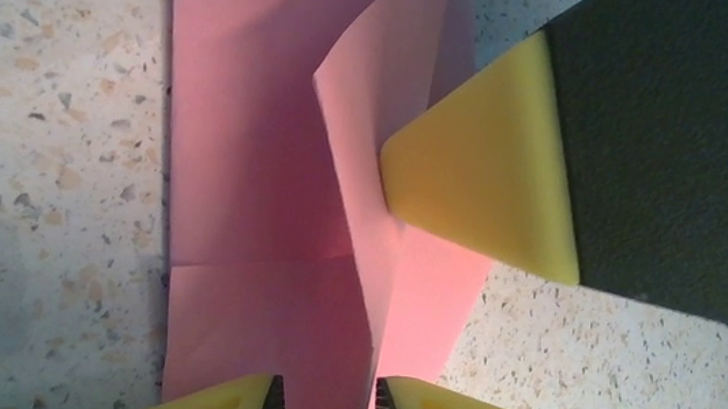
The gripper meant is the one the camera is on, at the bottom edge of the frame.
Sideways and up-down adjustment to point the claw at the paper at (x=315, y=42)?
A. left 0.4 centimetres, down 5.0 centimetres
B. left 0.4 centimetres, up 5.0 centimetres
B
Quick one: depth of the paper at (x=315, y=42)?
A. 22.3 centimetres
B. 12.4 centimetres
B
